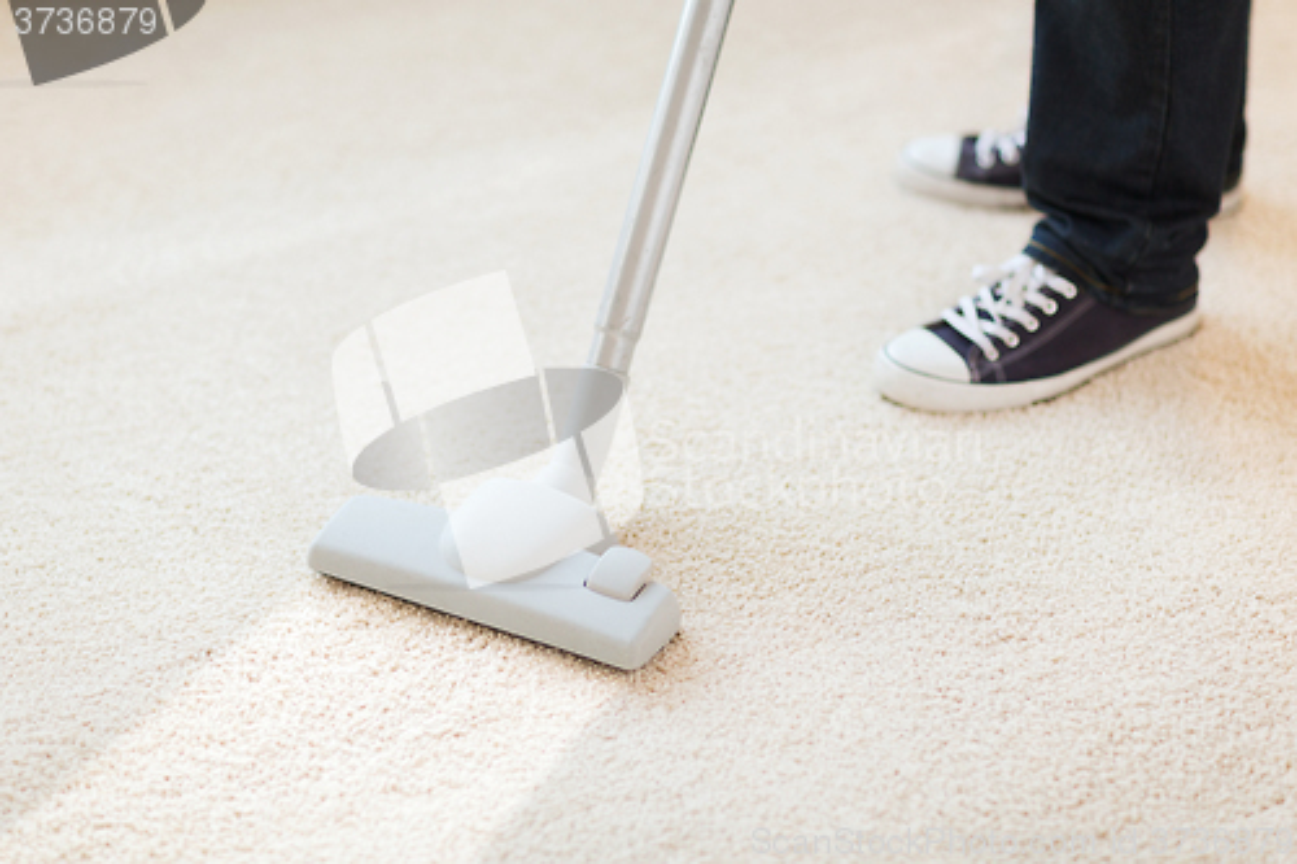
Which is nearer to the camera, would you say: the vacuum cleaner head seen at (520, 605) or the rubber toe cap seen at (927, 356)? the vacuum cleaner head
If I'm looking through this camera, how far away is the shoe sole seen at (997, 193), in feet? 4.9 ft
Which of these two is the bigger thing: the vacuum cleaner head seen at (520, 605), the shoe sole seen at (997, 193)? the shoe sole
In the actual world, the shoe sole seen at (997, 193) is how far from the vacuum cleaner head seen at (520, 605), in feet? 2.3 ft
How long is the canvas shoe seen at (987, 169) in actual size, in feet? 1.0 ft
